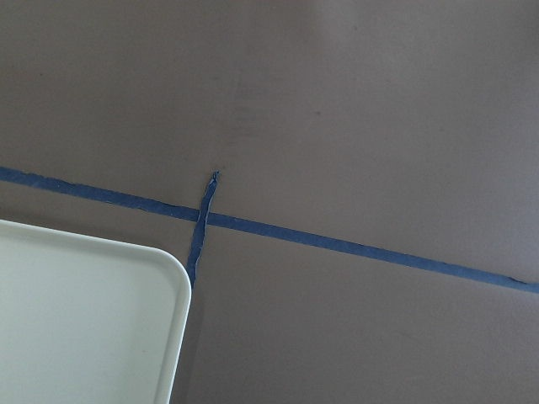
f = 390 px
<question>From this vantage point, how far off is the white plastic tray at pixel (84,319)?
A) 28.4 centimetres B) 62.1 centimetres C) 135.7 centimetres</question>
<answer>A) 28.4 centimetres</answer>
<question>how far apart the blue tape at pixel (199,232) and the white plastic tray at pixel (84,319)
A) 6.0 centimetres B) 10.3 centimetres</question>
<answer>B) 10.3 centimetres</answer>
